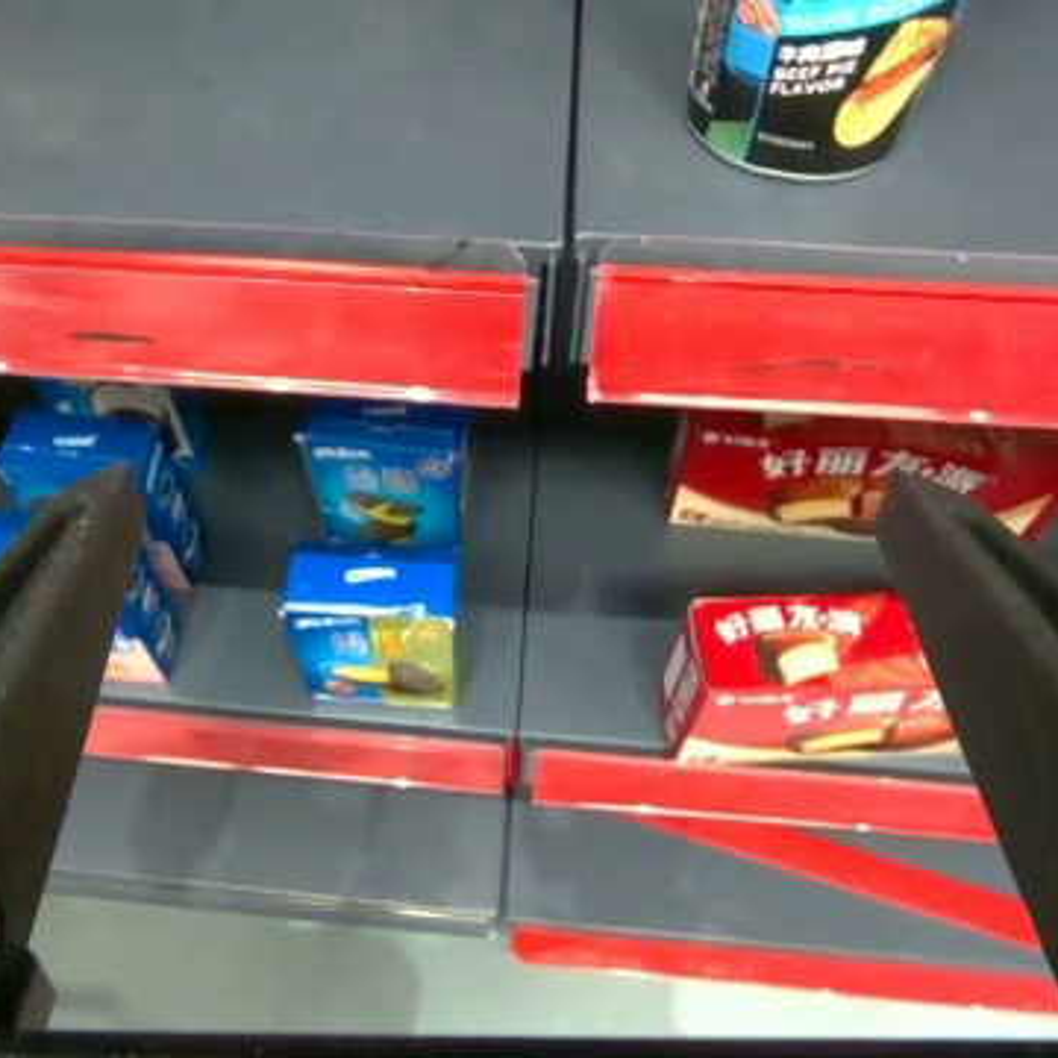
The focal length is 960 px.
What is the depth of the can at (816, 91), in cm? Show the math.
Actual size ~ 6.4 cm
Opposite edges: (689, 91), (921, 91)
Size in pixels = 921 - 689 = 232 px
Distance from the camera = focal length * actual size / size in pixels = 960 * 6.4 / 232 = 26.5 cm
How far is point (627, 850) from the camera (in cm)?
100.2
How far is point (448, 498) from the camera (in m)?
0.639
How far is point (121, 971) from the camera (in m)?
1.047
